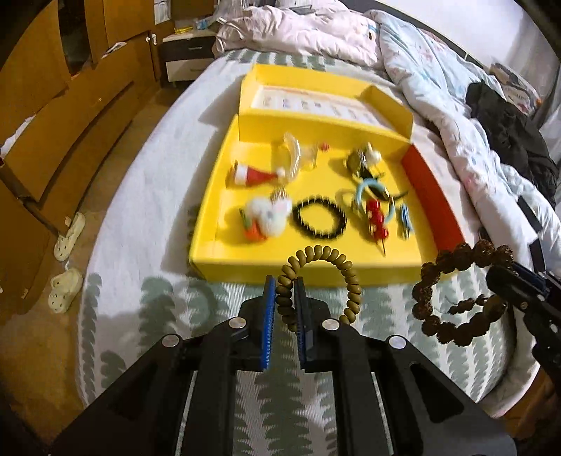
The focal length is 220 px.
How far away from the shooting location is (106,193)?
29.93 inches

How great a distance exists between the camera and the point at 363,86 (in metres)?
0.487

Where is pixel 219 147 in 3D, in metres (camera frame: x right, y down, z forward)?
(-0.102, -0.131, 0.326)

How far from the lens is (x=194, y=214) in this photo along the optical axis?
0.866 ft

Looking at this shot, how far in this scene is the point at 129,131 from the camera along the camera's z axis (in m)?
0.966

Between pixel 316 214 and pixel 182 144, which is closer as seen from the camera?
pixel 316 214

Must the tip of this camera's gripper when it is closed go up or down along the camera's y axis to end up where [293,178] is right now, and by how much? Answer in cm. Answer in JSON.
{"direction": "up", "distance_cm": 10.3}

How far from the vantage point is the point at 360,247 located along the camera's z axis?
0.853 ft

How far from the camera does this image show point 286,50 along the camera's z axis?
0.637 meters

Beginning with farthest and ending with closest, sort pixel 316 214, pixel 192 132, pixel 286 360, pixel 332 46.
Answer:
pixel 332 46
pixel 192 132
pixel 316 214
pixel 286 360

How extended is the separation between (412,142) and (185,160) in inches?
16.24

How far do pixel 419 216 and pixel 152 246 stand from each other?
1.295 ft

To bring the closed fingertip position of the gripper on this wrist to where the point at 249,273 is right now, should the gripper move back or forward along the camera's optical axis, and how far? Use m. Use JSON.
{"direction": "forward", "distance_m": 0.072}

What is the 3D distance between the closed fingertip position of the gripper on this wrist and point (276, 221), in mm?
107

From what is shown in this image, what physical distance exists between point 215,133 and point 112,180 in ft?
2.744

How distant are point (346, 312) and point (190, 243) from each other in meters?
0.197

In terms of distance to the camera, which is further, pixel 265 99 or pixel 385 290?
pixel 265 99

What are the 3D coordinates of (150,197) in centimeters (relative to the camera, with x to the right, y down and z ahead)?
(-19.3, -4.5, 27.5)

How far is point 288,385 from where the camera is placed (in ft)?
0.610

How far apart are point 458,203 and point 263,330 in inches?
19.40

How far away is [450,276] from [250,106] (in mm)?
435

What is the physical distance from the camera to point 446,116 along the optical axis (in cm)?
41.9

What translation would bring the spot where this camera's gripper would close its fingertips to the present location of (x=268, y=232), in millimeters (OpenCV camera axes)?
(-14, -31, 98)

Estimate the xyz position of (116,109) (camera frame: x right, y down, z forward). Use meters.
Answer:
(-0.811, -0.582, 0.714)

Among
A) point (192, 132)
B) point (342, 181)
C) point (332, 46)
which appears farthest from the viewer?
point (332, 46)

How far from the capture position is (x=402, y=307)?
0.755 feet

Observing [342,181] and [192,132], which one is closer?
[342,181]
